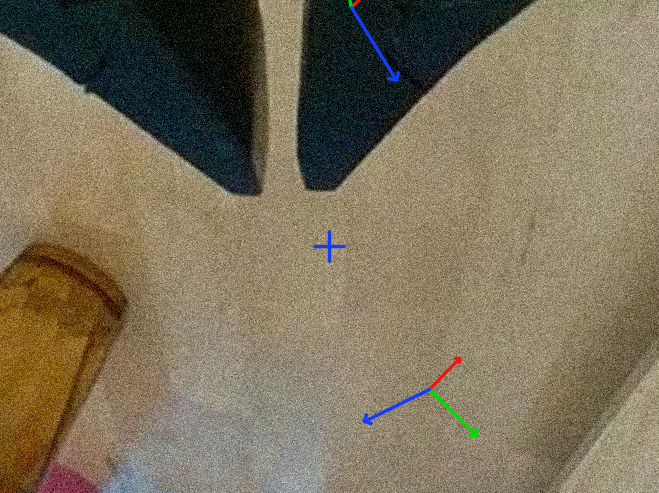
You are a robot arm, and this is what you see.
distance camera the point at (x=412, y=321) 14.2 inches
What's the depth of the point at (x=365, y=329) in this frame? 14.8 inches
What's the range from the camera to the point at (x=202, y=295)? 15.8 inches
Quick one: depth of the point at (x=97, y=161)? 14.0 inches
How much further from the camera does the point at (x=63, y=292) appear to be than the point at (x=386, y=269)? 2.4 inches
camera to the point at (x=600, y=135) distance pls 10.2 inches
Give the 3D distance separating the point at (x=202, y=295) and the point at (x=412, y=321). 4.2 inches
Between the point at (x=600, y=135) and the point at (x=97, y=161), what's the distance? 8.1 inches
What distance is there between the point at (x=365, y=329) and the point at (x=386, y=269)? 1.8 inches
